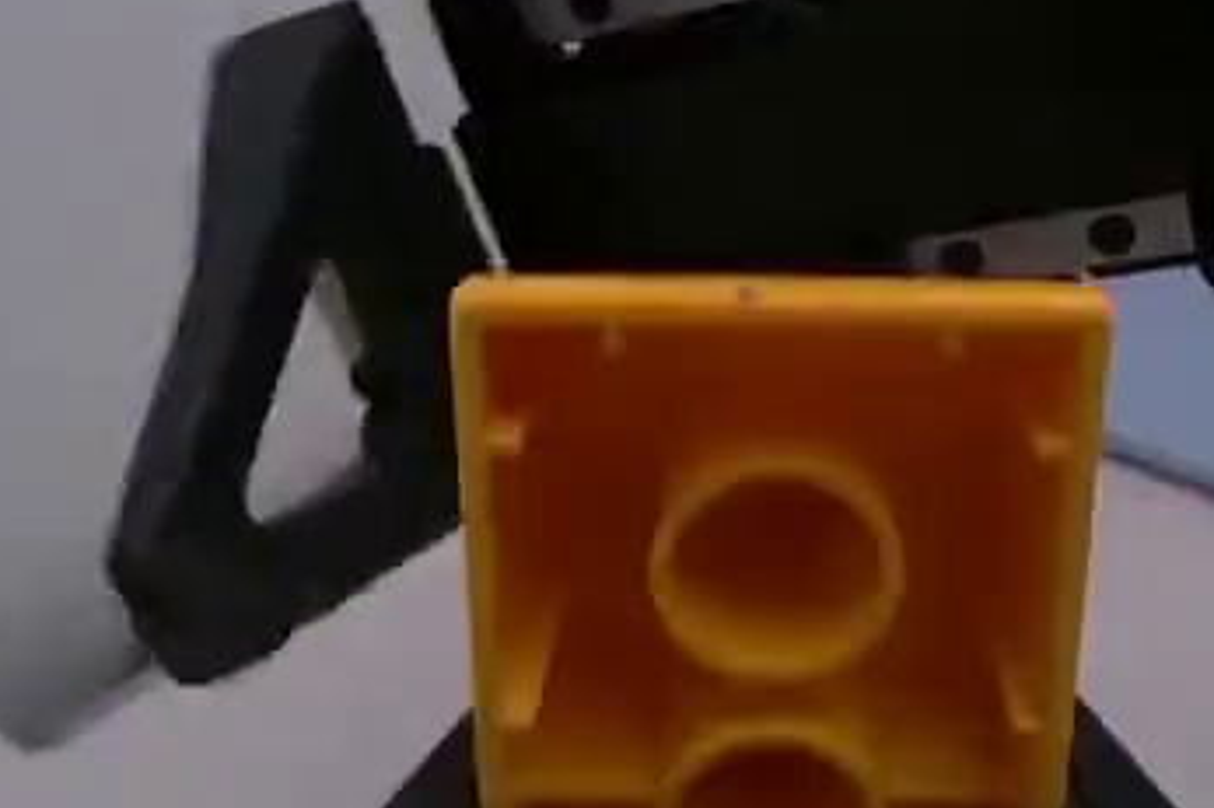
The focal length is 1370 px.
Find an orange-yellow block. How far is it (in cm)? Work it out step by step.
Pixel: (781, 512)
Edge pixels: (477, 687), (1072, 687)
Size in pixels = 1072 − 477 = 595 px
True size ≈ 3.1 cm
Distance from the camera = focal length × true size / size in pixels = 1370 × 3.1 / 595 = 7.1 cm
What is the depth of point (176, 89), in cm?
46.5
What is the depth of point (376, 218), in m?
0.158
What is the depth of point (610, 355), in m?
0.064
